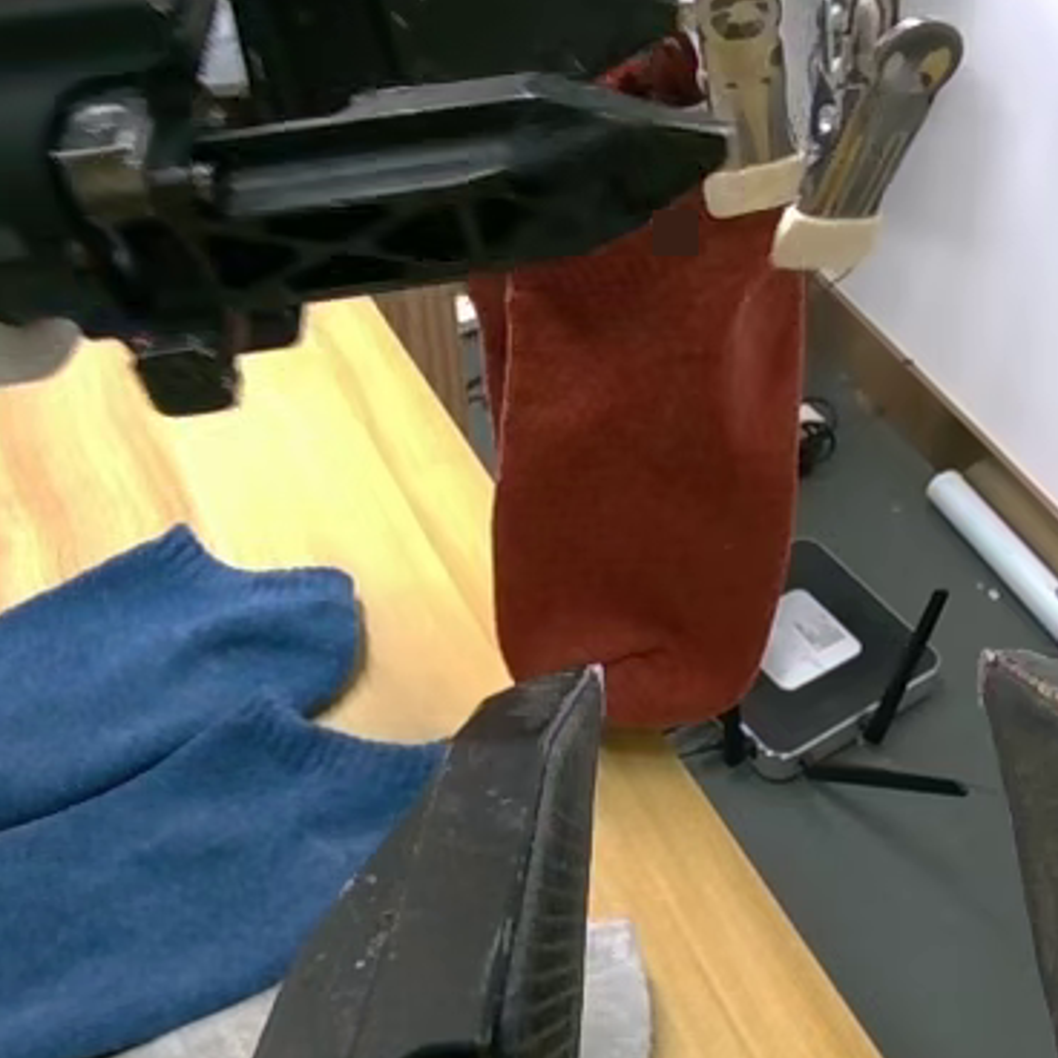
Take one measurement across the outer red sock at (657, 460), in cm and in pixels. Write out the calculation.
Real size ~ 8.3 cm
Opposite edges: (500, 453), (793, 467)
Size in the image = sqrt((793 - 500)**2 + (467 - 453)**2) = 293 px
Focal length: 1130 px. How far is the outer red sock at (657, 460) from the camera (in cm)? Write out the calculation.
Distance = focal length * real size / size in the image = 1130 * 8.3 / 293 = 32.0 cm
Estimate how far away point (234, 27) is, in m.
0.179
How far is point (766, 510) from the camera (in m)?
0.328
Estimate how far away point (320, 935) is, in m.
0.067
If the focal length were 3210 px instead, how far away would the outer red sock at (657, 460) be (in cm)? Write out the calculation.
Distance = focal length * real size / size in the image = 3210 * 8.3 / 293 = 90.9 cm
